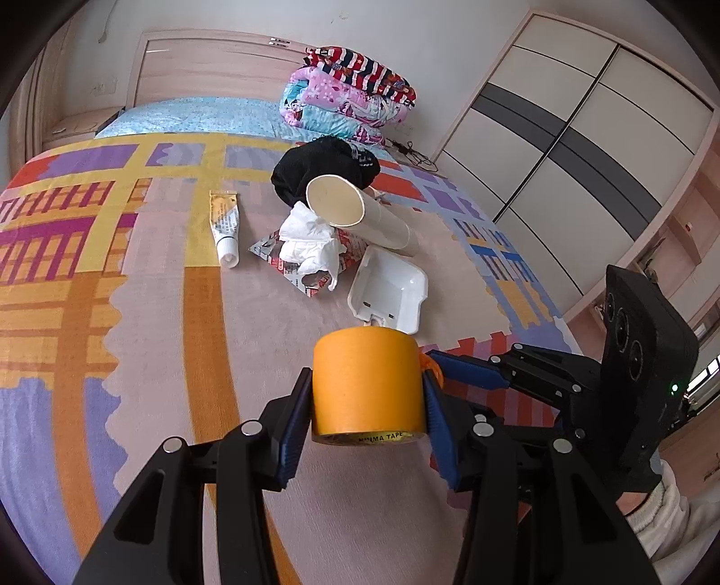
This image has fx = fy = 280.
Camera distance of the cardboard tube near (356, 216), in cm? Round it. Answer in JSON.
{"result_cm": 16}

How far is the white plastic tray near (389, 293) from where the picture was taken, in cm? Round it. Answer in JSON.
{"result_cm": 22}

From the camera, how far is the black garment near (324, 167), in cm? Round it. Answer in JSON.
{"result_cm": 20}

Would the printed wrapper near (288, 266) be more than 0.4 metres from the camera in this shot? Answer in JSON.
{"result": false}

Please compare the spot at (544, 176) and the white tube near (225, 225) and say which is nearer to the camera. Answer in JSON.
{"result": "white tube near (225, 225)"}

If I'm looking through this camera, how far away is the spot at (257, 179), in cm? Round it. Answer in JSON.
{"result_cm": 24}

